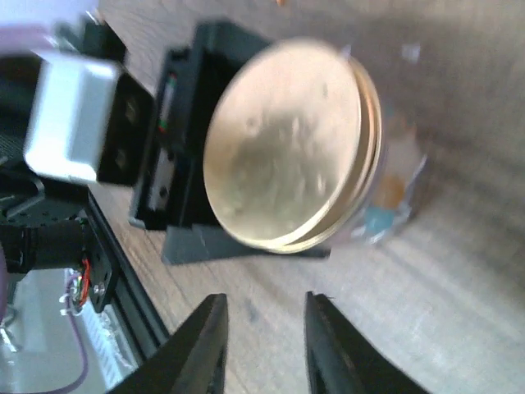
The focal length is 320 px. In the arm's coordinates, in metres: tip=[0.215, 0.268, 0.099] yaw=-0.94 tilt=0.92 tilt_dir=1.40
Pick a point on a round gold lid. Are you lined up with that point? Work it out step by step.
Round gold lid: at (283, 139)
Spot straight below the gripper: (386, 289)
Error right in the image ≈ -0.009 m
Error up in the image ≈ 0.061 m
Image right, in the arm's axes = (cos(yaw), sin(yaw)) = (cos(-0.94), sin(-0.94)) = (0.590, -0.808)
Image up, in the arm's axes = (-sin(yaw), cos(yaw)) = (0.808, 0.590)
Move = error right × image right + error up × image up = -0.009 × (0.590, -0.808) + 0.061 × (0.808, 0.590) = (0.044, 0.043) m
Target = tip + move = (0.215, 0.268) + (0.044, 0.043) = (0.259, 0.311) m
Length of the move = √(0.044² + 0.043²) = 0.062 m
Lined up (within 0.02 m)? 0.062 ≥ 0.02, so no
